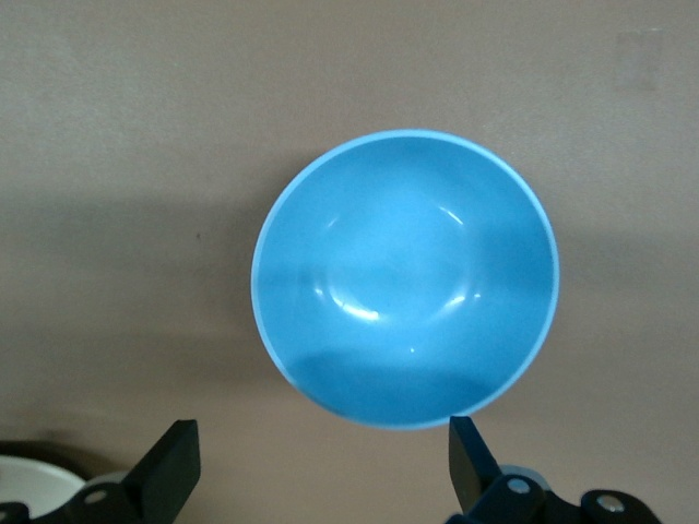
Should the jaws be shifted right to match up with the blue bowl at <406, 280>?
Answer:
yes
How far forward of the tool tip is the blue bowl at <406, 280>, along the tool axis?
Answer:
7.6 cm
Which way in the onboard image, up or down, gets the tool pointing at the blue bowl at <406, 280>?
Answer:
up
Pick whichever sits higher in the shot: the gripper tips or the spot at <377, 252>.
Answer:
the spot at <377, 252>
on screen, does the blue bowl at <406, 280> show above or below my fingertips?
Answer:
above
